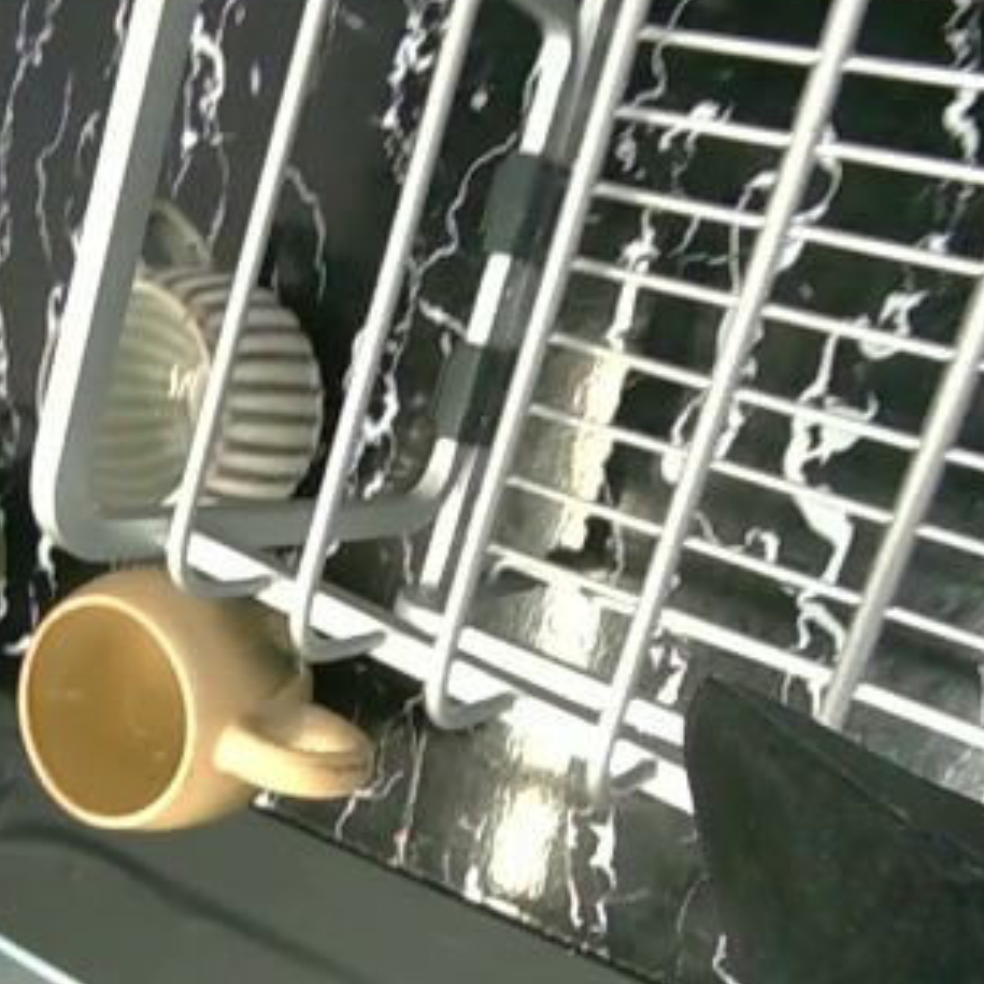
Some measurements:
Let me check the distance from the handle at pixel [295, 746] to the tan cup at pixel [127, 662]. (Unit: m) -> 0.092m
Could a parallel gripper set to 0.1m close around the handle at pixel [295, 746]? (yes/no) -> yes
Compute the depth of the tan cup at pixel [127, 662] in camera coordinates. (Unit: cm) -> 49.5cm
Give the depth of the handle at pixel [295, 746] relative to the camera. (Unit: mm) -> 438mm
